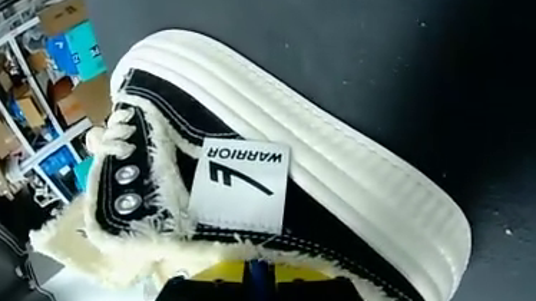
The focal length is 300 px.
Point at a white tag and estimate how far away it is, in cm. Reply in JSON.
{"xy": [242, 175], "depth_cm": 10.4}
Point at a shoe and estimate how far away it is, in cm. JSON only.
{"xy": [166, 85], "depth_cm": 14.9}
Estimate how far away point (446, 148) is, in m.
0.089
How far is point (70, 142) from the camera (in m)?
2.526
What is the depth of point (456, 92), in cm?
7.7
